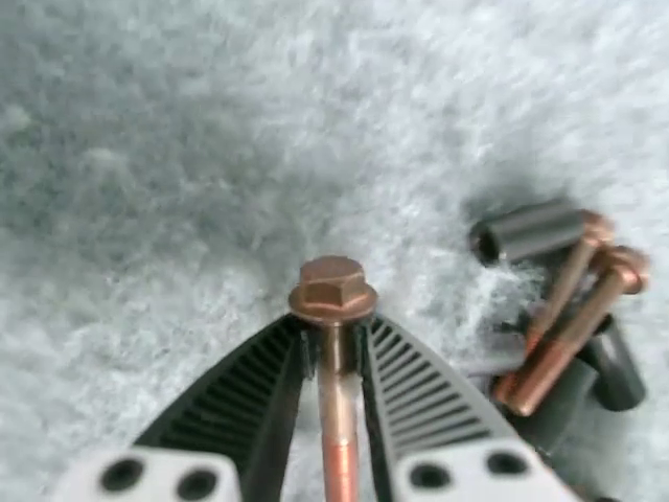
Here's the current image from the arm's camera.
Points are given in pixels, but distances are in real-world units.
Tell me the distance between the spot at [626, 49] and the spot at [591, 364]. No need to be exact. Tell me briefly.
~120 mm

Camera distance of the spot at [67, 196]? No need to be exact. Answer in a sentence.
Its depth is about 126 mm.

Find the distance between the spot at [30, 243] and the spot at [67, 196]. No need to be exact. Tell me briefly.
Somewhere around 15 mm.

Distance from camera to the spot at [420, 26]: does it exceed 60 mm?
yes

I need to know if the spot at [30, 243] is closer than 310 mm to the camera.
yes

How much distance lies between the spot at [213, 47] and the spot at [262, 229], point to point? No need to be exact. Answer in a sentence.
The distance is about 54 mm.

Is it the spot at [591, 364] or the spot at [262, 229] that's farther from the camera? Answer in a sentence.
That would be the spot at [591, 364].

